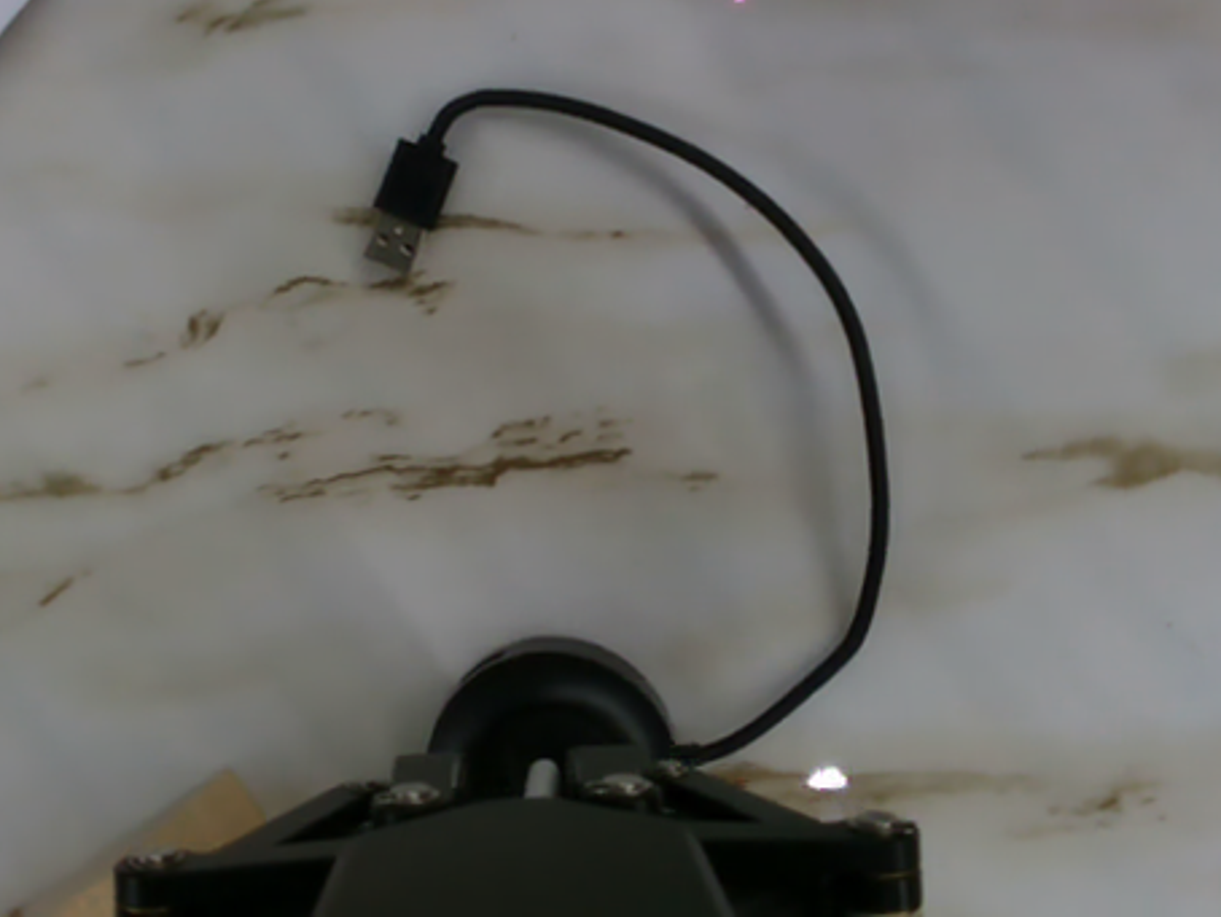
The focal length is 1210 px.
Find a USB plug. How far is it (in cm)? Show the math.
Location: (420, 168)
Opposite edges: (385, 266), (433, 140)
Size in the image = sqrt((433 - 385)^2 + (266 - 140)^2) = 135 px
Real size ≈ 3.2 cm
Depth = focal length * real size / size in the image = 1210 * 3.2 / 135 = 28.7 cm
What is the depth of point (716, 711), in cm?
29.6
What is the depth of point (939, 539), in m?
0.29
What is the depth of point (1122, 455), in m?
0.28
